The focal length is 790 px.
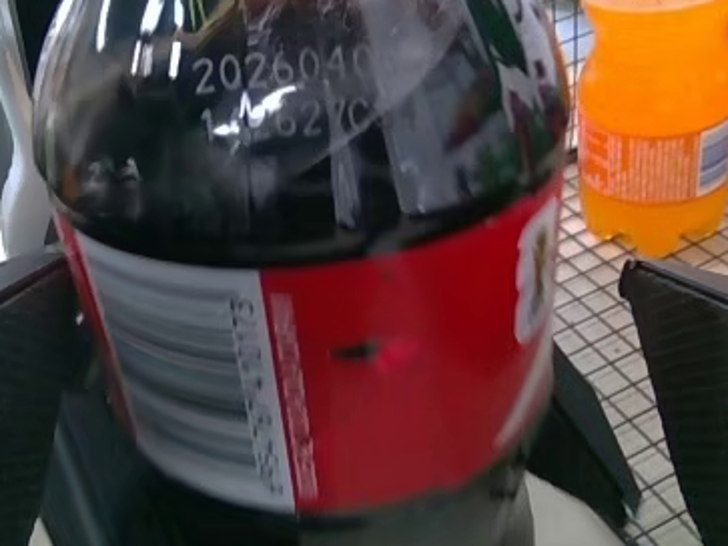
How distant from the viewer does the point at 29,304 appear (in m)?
0.076

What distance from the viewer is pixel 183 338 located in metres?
0.075

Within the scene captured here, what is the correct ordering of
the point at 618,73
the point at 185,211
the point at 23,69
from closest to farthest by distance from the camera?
the point at 185,211 → the point at 23,69 → the point at 618,73

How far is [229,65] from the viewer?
7.0 centimetres

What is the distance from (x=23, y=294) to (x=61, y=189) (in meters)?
0.011

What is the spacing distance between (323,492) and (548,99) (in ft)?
0.148

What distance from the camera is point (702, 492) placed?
8.7 centimetres

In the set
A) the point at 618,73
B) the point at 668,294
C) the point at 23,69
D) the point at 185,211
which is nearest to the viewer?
the point at 185,211

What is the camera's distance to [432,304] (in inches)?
2.89

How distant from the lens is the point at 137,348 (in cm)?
8.0

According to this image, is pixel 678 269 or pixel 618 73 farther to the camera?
pixel 618 73

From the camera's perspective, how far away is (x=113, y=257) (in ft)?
0.242

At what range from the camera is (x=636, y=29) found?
300mm

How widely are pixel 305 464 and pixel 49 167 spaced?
0.040 meters

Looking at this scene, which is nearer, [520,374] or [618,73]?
[520,374]

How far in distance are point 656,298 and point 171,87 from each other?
61 mm

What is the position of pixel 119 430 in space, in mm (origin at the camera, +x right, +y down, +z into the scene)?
(-30, 19, 96)

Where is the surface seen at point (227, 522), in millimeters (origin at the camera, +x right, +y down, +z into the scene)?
(-15, 27, 88)

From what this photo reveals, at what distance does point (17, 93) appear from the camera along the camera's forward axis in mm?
123

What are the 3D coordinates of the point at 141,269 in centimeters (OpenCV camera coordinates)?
(-2.1, 0.0, 7.2)

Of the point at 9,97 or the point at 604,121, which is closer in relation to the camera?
the point at 9,97
